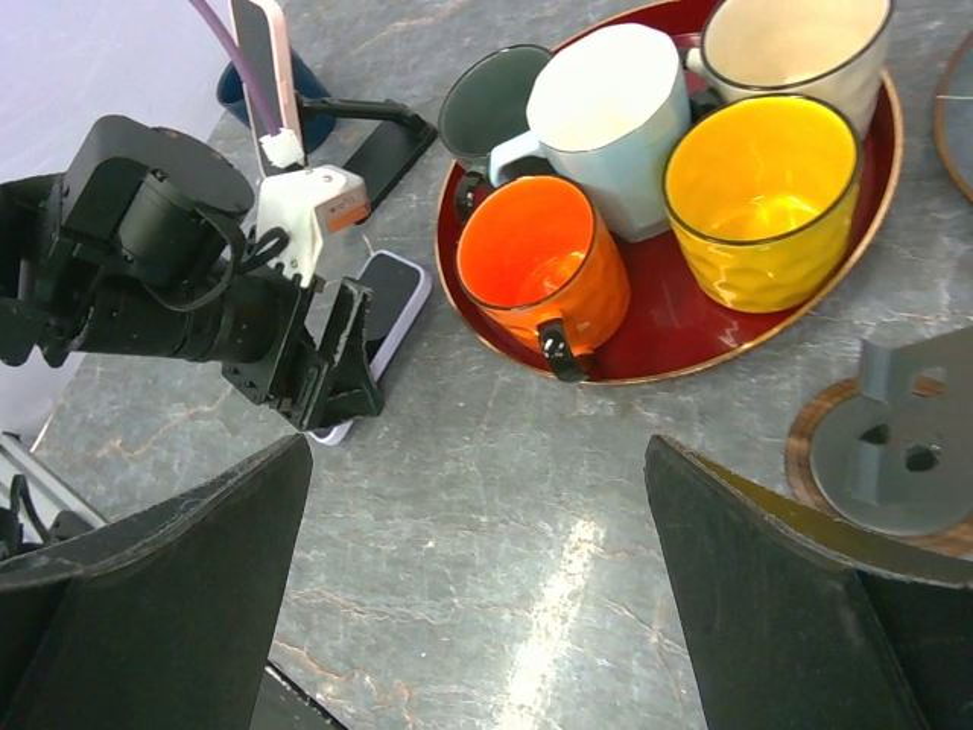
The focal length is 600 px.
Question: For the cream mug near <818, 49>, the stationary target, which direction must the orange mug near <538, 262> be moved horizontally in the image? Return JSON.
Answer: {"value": "right"}

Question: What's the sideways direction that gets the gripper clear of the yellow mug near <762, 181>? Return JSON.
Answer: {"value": "left"}

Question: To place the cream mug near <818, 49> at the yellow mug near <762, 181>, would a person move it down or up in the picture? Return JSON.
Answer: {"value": "down"}

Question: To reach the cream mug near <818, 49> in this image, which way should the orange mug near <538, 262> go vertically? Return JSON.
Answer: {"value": "up"}

